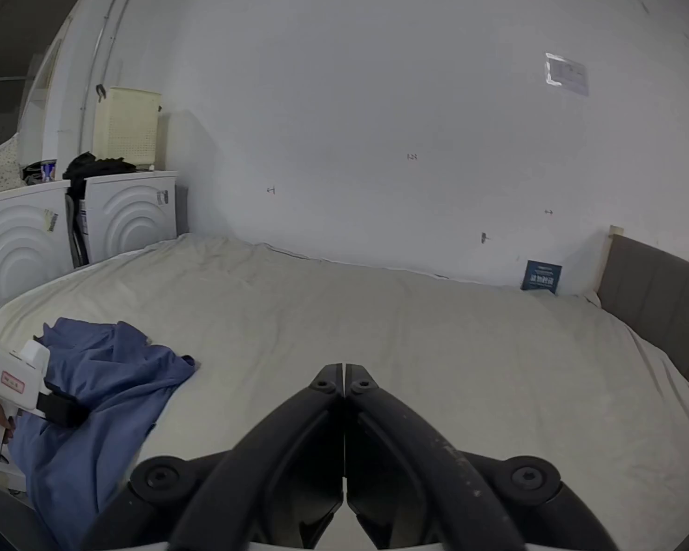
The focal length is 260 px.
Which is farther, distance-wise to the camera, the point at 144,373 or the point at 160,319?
the point at 160,319

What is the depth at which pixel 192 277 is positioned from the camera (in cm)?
76.9

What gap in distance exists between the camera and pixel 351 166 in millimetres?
1059

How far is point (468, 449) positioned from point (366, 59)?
1.316 meters

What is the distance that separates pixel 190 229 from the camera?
1.457 meters

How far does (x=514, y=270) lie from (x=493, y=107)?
683 millimetres

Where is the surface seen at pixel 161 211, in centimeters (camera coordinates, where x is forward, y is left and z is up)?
(119.0, 99.7, 32.4)

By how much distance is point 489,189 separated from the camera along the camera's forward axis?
3.005 feet

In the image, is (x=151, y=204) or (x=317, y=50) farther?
(x=151, y=204)

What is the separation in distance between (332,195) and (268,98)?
60.3 centimetres

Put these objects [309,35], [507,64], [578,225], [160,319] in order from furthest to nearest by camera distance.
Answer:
[309,35]
[578,225]
[507,64]
[160,319]

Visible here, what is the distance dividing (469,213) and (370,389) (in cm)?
105.3

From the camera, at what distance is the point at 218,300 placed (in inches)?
25.97

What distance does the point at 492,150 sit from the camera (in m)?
0.861

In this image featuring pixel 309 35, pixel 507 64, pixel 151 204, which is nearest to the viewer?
pixel 507 64

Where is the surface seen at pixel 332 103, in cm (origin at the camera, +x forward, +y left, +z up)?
(99.0, 5.7, 74.6)

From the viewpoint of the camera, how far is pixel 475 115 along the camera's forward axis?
0.836 meters

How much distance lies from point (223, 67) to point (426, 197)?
4.341 ft

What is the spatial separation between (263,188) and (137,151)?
85.3 centimetres

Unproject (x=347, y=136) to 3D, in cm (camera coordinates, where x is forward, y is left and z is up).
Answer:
(102.0, -1.1, 59.1)

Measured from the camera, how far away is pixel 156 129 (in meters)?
1.176

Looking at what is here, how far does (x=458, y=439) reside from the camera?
0.328m

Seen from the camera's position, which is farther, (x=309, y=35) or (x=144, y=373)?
(x=309, y=35)
